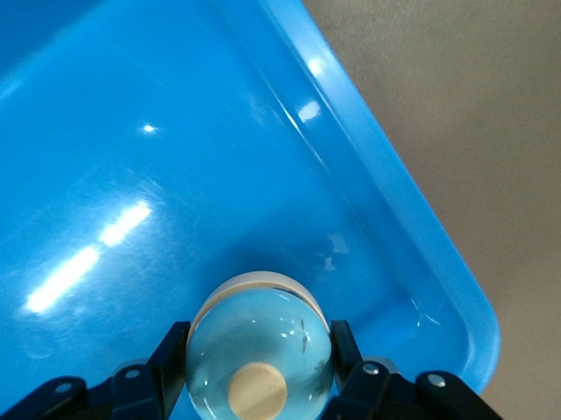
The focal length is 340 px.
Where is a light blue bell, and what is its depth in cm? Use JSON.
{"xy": [262, 329], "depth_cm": 12.4}
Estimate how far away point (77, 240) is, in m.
0.167
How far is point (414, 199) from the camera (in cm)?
13.5
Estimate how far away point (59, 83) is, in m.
0.154
